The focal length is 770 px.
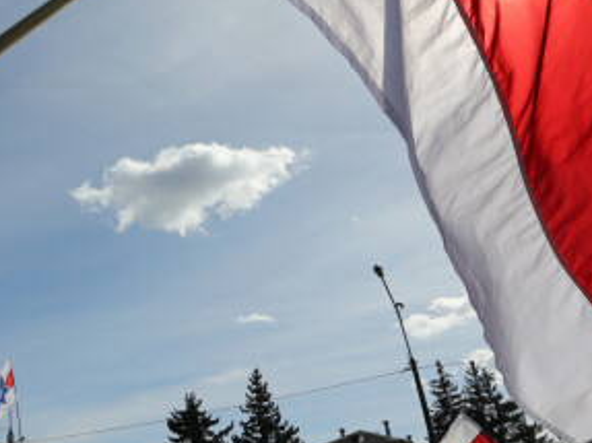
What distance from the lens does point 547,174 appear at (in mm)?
4345

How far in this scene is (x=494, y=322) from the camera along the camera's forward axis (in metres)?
4.17

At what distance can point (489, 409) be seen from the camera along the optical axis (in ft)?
209

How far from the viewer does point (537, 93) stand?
14.7ft

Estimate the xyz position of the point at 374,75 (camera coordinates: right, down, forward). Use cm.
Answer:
(45, -87, 459)

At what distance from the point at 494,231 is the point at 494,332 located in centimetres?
52

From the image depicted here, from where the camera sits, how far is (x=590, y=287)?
166 inches

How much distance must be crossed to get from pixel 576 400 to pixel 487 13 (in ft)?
6.96

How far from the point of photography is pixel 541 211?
433 centimetres

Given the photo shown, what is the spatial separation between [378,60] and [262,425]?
56579mm

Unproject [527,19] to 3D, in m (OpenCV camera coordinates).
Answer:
(1.29, -1.16, 4.55)

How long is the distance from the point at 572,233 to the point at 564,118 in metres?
0.63

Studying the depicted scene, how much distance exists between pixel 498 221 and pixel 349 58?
1.26 metres

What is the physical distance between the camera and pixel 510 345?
162 inches

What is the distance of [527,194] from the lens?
4.35 m

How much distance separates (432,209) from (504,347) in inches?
30.3

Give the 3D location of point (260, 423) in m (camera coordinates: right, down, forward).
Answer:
(-2.87, 14.77, 58.96)

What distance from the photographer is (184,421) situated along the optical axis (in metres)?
55.5
